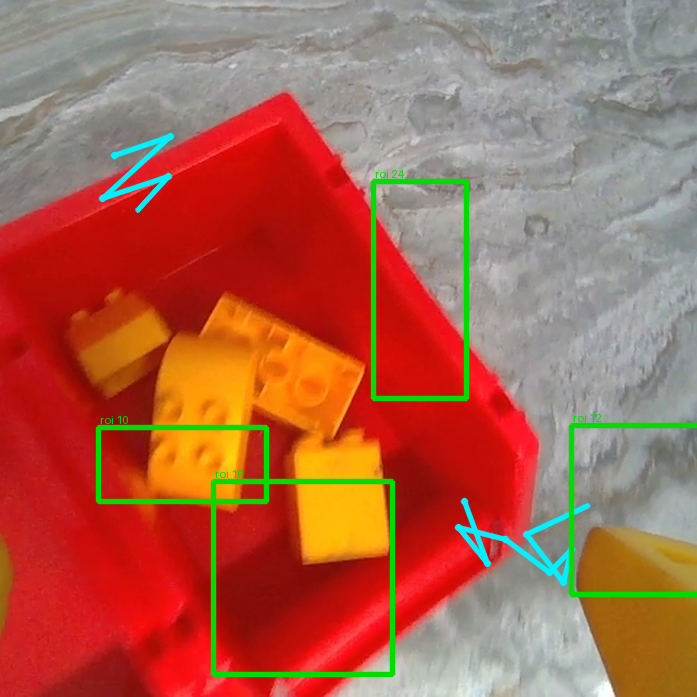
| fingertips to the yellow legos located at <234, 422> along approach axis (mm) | 99 |
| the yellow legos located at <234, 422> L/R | left |
